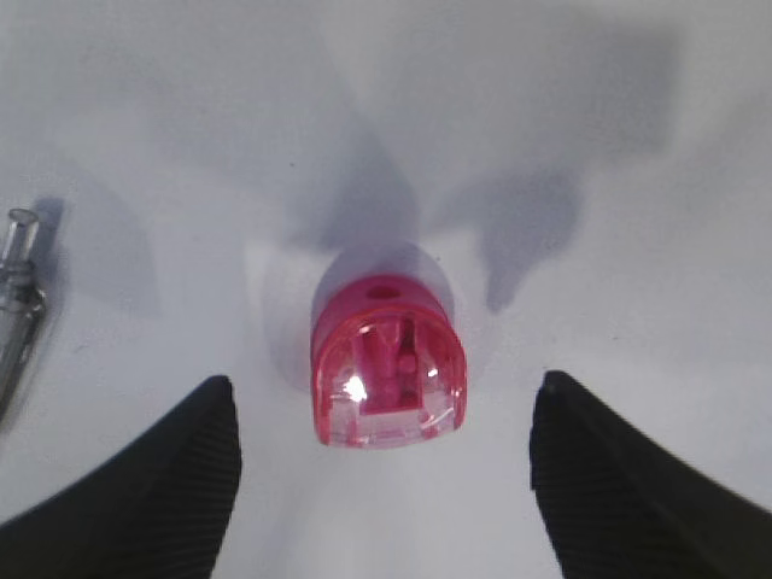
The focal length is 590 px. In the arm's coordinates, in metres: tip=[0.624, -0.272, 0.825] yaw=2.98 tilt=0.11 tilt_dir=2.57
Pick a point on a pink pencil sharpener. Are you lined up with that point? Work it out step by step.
Pink pencil sharpener: at (387, 352)
Where the gripper would land: (375, 348)
Error right in the image: about 0.002 m
Error up in the image: about -0.002 m
Image right, in the arm's axes = (cos(yaw), sin(yaw)) = (cos(2.98), sin(2.98)) = (-0.987, 0.161)
Image up, in the arm's axes = (-sin(yaw), cos(yaw)) = (-0.161, -0.987)
Move = error right * image right + error up * image up = 0.002 * (-0.987, 0.161) + (-0.002) * (-0.161, -0.987) = (-0.002, 0.002) m
New position = tip + move = (0.624, -0.272) + (-0.002, 0.002) = (0.622, -0.270) m
Length of the move = sqrt((-0.002)^2 + 0.002^2) = 0.003 m
Lined up (within 0.02 m)? 0.003 < 0.02, so yes
